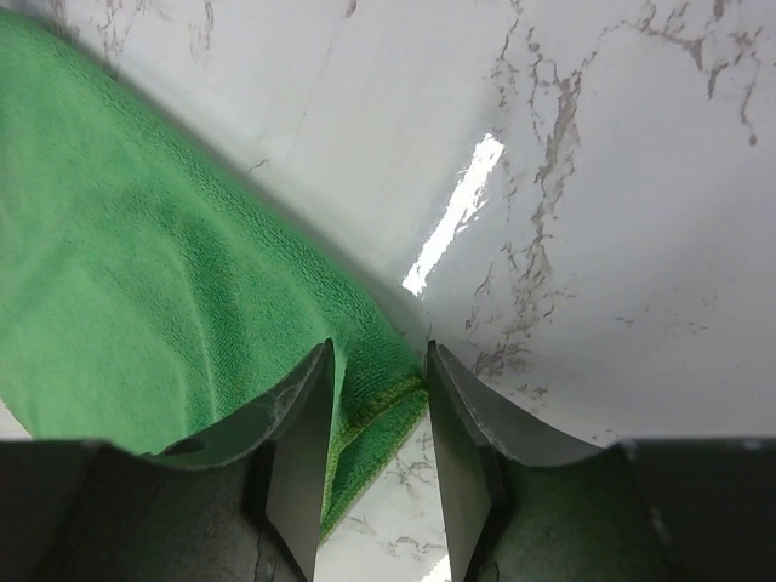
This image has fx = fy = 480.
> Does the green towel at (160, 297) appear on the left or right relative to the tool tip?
left
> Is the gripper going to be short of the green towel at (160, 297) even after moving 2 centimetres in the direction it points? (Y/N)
Y
